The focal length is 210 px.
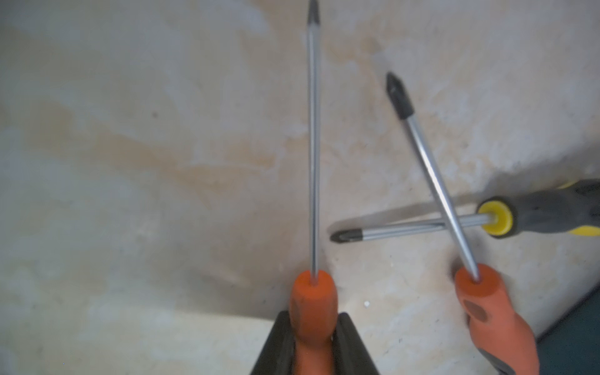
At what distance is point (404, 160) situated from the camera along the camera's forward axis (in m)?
0.079

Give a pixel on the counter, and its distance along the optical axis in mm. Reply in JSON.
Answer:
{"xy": [130, 163], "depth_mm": 58}

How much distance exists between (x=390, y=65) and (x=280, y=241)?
2.61 inches

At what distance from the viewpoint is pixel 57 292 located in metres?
0.067

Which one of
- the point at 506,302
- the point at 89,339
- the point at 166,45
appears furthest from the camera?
the point at 506,302

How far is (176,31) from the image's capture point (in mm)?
50

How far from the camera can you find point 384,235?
8.7 cm

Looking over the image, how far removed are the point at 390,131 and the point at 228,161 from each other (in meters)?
0.055

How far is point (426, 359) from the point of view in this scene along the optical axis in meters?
0.146

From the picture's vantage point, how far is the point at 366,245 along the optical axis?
0.299 ft

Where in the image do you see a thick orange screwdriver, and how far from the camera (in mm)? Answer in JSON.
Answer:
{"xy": [486, 308], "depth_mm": 99}

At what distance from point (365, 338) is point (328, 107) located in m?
0.117

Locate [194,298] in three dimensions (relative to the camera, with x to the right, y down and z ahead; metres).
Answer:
(-0.043, 0.037, 0.081)

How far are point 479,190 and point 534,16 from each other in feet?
0.192

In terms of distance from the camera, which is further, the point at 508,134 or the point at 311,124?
the point at 508,134

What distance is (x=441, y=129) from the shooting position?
3.05 inches

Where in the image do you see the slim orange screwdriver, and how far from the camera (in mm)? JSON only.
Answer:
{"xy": [311, 292], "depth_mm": 78}

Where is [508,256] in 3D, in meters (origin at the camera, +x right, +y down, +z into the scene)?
(0.117, 0.032, 0.121)

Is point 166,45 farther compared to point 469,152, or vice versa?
point 469,152

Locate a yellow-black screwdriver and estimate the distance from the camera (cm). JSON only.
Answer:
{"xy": [546, 217], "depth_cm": 8.7}

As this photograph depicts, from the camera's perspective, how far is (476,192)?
94mm
